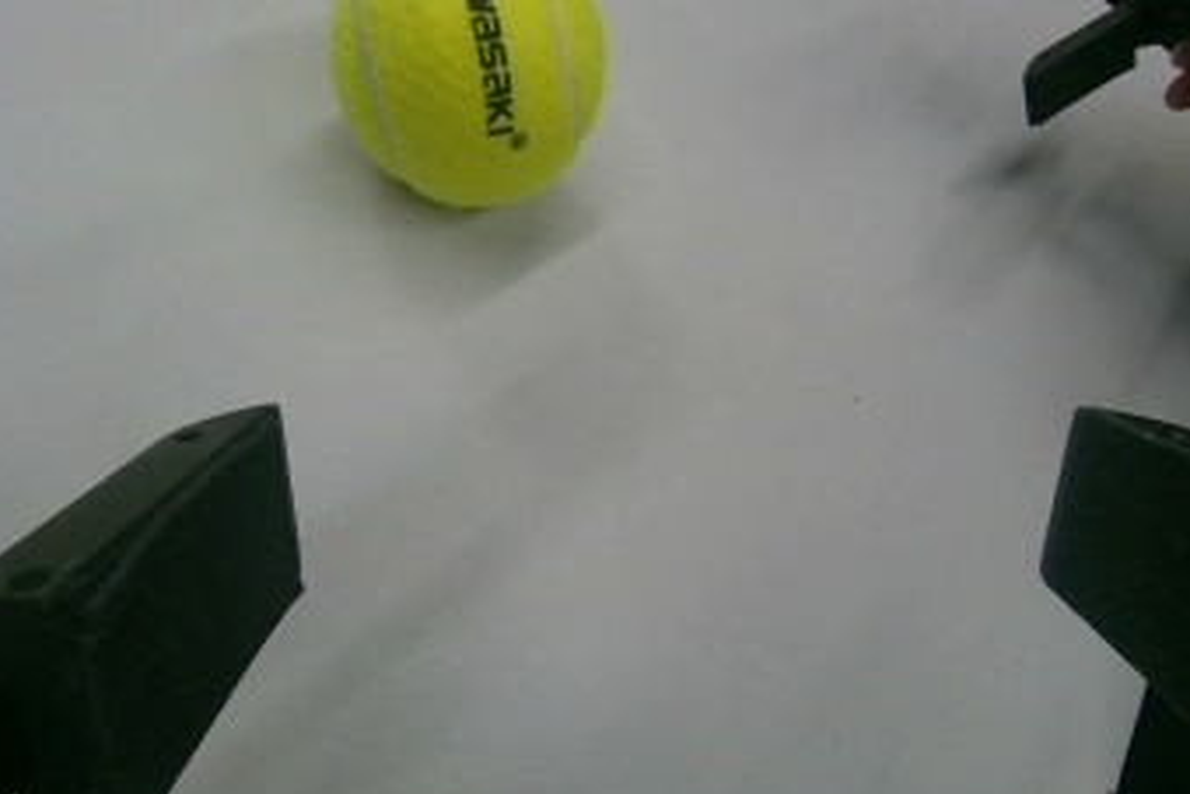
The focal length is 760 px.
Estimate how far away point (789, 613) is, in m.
0.188
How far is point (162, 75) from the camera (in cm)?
19.6
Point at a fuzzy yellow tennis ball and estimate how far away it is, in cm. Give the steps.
Pixel: (467, 78)
Endpoints: (341, 103), (596, 103)
Apparent span = 596 − 341 = 255 px
True span ≈ 5.8 cm
Distance = focal length × true span ÷ apparent span = 760 × 5.8 ÷ 255 = 17.3 cm
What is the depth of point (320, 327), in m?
0.180
